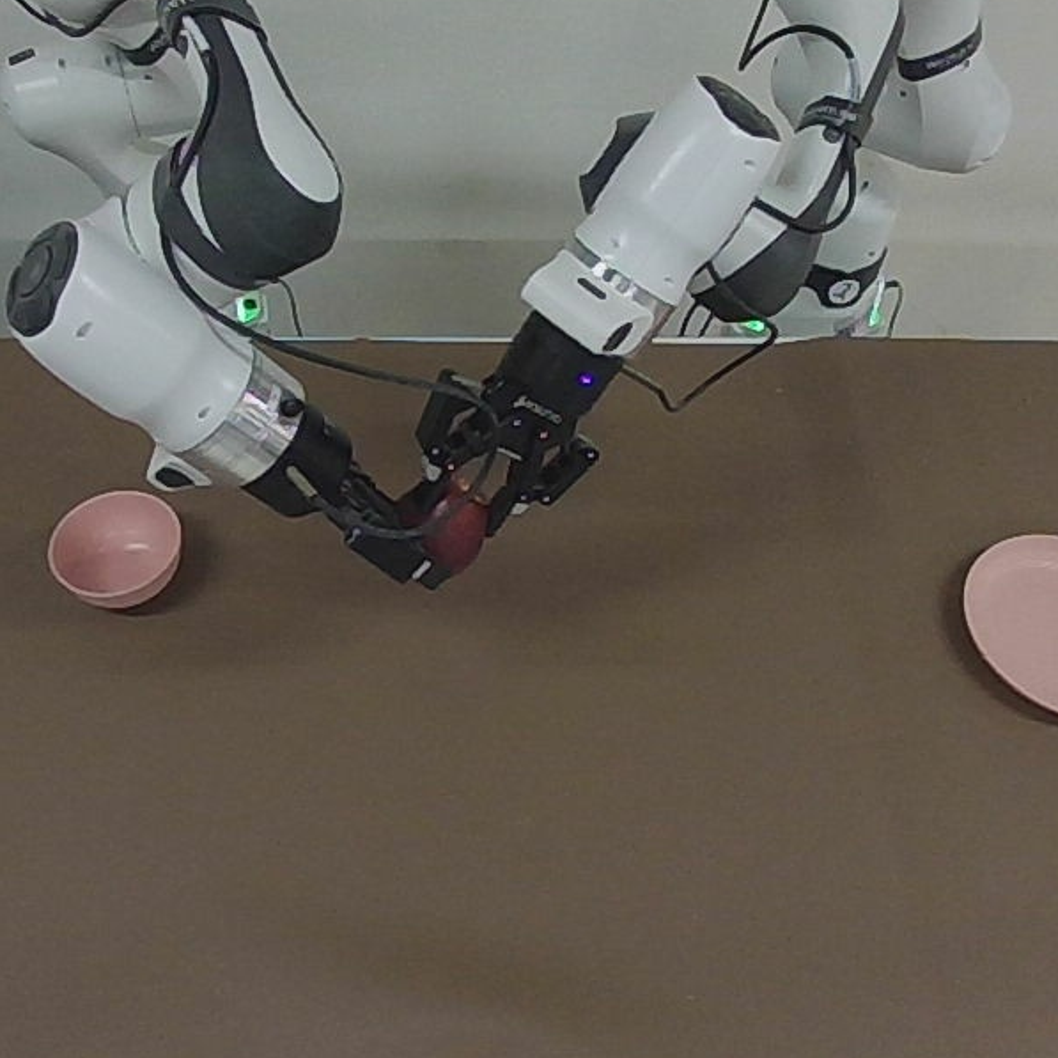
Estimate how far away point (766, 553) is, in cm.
107.6
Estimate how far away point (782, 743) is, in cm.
95.2
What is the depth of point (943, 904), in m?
0.871
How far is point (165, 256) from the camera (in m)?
0.661
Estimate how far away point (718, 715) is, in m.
0.968
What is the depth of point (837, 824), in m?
0.911
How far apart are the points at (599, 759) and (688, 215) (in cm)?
47.1
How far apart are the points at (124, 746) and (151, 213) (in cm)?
48.6
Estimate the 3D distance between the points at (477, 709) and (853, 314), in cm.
74.3
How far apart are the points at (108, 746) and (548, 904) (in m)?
0.400
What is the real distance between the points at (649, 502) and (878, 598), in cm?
23.8
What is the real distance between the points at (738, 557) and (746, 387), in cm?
23.6
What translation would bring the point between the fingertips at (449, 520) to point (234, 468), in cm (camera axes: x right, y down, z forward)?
-13.3, -3.0, -13.0
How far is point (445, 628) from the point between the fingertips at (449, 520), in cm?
21.8
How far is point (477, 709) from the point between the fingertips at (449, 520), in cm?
22.2
